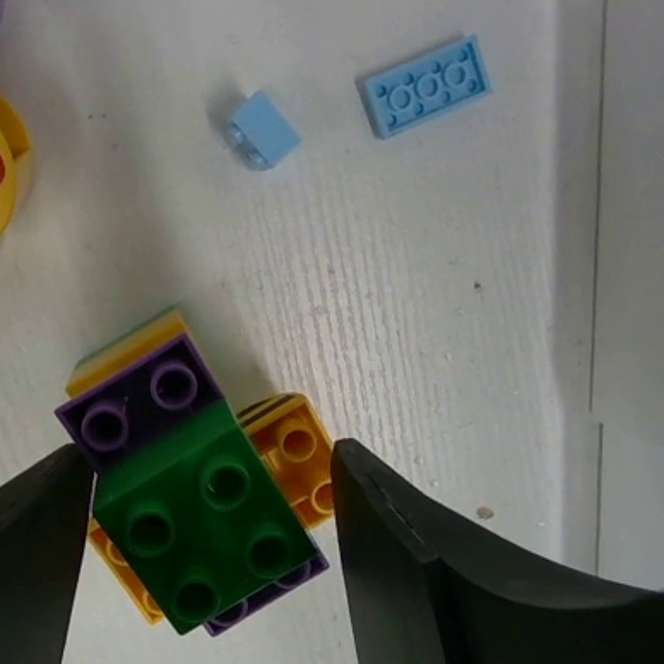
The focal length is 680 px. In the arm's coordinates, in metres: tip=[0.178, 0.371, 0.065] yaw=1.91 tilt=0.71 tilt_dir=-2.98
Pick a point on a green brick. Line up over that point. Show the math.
Green brick: at (206, 536)
Spot straight below the gripper: (210, 456)
Offset right in the image ≈ -0.004 m
Offset up in the image ≈ -0.007 m
Image right, in the arm's axes = (cos(yaw), sin(yaw)) = (cos(1.91), sin(1.91)) = (-0.333, 0.943)
Image up, in the arm's axes = (-sin(yaw), cos(yaw)) = (-0.943, -0.333)
Move = offset right × image right + offset up × image up = -0.004 × (-0.333, 0.943) + (-0.007) × (-0.943, -0.333) = (0.008, -0.001) m
Goal = tip + move = (0.178, 0.371) + (0.008, -0.001) = (0.186, 0.370) m
Length of the move = √(0.008² + (-0.001)²) = 0.008 m
Lined up before the move (within 0.02 m)? 0.008 < 0.02, so yes
